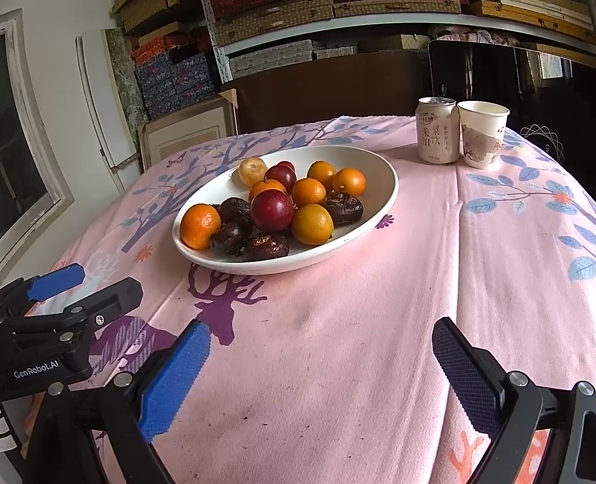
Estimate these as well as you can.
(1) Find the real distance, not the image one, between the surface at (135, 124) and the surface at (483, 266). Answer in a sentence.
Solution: The actual distance between the surface at (135, 124) and the surface at (483, 266) is close to 175.7 cm.
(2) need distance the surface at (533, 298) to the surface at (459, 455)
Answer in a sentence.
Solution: The segment joining the surface at (533, 298) and the surface at (459, 455) has a length of 12.8 cm.
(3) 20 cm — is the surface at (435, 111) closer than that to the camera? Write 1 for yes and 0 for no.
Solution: 0
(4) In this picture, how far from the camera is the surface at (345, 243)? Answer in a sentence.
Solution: The camera is separated from the surface at (345, 243) by 21.3 cm.
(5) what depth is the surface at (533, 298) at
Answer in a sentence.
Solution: In camera coordinates, the surface at (533, 298) has a depth of 15.0 cm.
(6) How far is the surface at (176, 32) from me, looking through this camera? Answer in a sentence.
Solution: In this image, the depth of the surface at (176, 32) is roughly 117.6 cm.
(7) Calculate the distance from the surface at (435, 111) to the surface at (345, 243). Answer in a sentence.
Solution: A string stretched from the surface at (435, 111) to the surface at (345, 243) would measure 24.1 cm.
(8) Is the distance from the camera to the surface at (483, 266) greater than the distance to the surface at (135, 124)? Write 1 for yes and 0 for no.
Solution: 0
